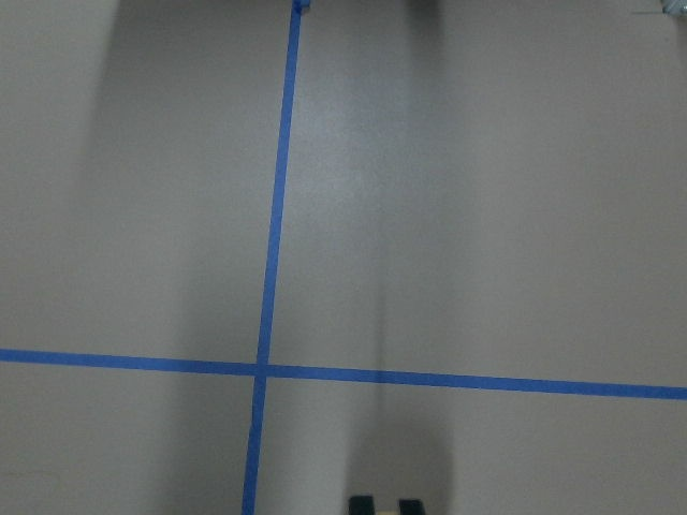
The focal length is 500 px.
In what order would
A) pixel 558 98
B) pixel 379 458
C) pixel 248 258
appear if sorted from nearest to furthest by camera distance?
pixel 379 458
pixel 248 258
pixel 558 98

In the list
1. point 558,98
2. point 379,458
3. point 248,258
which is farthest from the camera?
point 558,98

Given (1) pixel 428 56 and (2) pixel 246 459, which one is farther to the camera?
(1) pixel 428 56

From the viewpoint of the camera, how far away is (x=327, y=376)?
415 millimetres

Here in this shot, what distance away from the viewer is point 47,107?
1.562 feet

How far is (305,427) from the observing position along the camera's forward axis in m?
0.41

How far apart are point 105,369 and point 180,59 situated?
0.30m

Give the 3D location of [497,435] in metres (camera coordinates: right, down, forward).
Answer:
(0.124, 0.146, 0.404)

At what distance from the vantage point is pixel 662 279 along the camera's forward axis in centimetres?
43.3

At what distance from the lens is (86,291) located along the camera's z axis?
43.3 centimetres

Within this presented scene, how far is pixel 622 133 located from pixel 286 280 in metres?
0.34

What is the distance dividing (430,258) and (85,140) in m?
0.34

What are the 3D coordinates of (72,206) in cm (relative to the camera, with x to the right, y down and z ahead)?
(-24.8, -4.5, 45.2)

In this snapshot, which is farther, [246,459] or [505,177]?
[505,177]

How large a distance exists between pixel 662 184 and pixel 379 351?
0.993 ft

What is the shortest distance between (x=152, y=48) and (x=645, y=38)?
0.49 m

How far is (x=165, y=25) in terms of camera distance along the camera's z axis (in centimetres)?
49.7

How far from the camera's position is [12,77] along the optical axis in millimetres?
484

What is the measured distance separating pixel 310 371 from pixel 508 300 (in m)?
0.18

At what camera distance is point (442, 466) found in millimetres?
398

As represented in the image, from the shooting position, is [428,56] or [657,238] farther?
[428,56]

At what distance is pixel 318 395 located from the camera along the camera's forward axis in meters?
0.41

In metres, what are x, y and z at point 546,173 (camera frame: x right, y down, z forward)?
(0.186, -0.076, 0.457)
